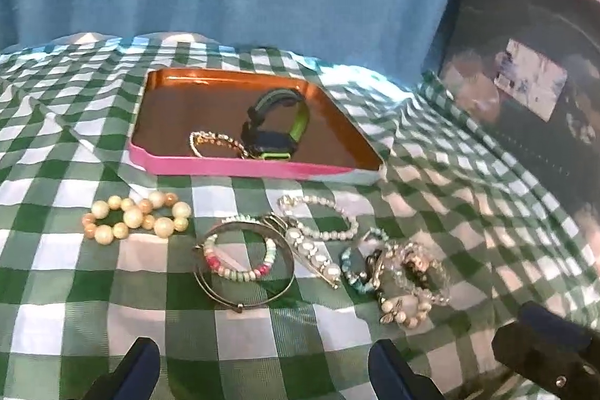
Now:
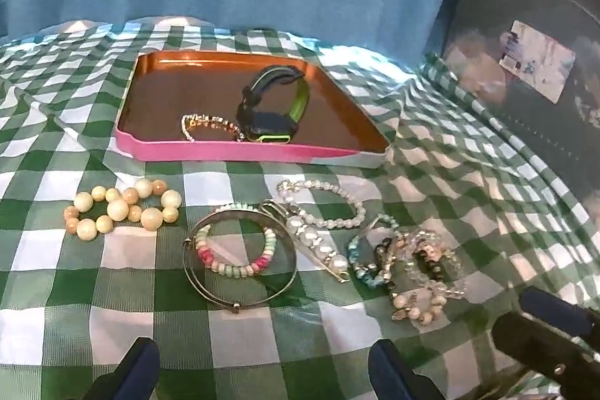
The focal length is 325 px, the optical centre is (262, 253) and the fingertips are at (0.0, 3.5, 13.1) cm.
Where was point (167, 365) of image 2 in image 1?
[176, 357]
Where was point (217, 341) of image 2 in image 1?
[222, 337]
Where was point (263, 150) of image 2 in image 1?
[265, 167]
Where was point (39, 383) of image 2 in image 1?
[59, 372]
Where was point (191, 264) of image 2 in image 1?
[200, 269]
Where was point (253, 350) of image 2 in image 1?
[254, 345]
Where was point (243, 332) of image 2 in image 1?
[245, 329]
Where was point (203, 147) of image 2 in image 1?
[210, 163]
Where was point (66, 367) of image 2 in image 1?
[85, 357]
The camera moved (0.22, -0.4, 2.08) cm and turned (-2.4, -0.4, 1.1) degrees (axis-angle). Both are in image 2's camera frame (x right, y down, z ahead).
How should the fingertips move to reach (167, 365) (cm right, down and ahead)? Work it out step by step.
Match in image 1: (176, 357)
Lens distortion: too large to triangulate
Estimated depth ~ 13.7 cm
Right of the camera ~ -4.3 cm
Down from the camera ~ 5.1 cm
Offset = (right, down, depth) - fingertips = (-4.3, 5.1, 13.7) - (0.0, 3.5, 13.1) = (-4.3, 1.6, 0.6) cm
Is that point where the fingertips would close? maybe
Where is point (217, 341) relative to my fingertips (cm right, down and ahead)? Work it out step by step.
Match in image 1: (222, 337)
Lens distortion: small
Without the rotation = (222, 337) rotated by (2.4, 0.4, -1.1) degrees = (226, 323)
Parallax in y = 323 - 341 = -18 px
Pixels from centre = 323 - 253 = 70 px
Depth = (focal length * move down - pixels from centre * move ahead) / parallax = (325 * (-0.4) - 70 * 2.08) / (-18) = (-130 - 145.6) / (-18) = -275.6 / (-18) = 15.3 cm
Right of the camera ~ -2.2 cm
Down from the camera ~ 4.3 cm
Offset = (right, down, depth) - fingertips = (-2.2, 4.3, 15.3) - (0.0, 3.5, 13.1) = (-2.2, 0.8, 2.2) cm
Is that point where the fingertips would close? no
